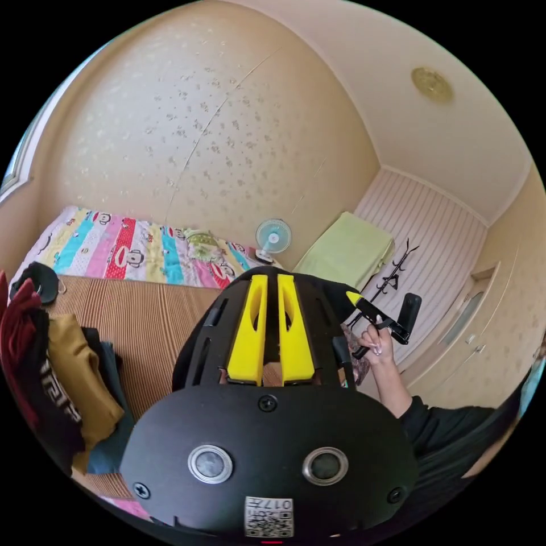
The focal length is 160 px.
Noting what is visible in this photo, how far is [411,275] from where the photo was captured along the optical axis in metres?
2.211

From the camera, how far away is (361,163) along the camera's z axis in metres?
2.224

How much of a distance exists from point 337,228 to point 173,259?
267.0cm

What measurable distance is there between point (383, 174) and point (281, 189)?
8.486ft

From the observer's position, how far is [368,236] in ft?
7.804

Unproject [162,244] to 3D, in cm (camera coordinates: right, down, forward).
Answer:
(-89.4, -27.5, 109.1)

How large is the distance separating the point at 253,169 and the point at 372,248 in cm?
209.9

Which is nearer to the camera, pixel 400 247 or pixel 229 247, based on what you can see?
pixel 229 247

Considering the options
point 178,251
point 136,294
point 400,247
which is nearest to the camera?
point 136,294

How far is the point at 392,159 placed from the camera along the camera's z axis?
84.22 inches

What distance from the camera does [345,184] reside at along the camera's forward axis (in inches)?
92.88

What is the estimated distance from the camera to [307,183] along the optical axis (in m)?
1.983

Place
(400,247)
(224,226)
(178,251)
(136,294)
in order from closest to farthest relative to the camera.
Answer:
(136,294) < (178,251) < (224,226) < (400,247)

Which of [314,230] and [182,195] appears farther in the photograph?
[314,230]

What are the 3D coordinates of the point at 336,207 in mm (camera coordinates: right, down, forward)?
(1114, -1274, 2618)

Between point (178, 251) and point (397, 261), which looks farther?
point (397, 261)

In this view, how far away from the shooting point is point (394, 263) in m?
2.366

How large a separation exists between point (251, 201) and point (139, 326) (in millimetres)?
1675

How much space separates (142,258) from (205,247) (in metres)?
0.602

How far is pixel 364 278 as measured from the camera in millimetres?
2422

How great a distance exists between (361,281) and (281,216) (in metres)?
1.628

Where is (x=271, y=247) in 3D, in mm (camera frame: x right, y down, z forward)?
(-36, -367, 1886)

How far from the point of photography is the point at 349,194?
8.459 ft
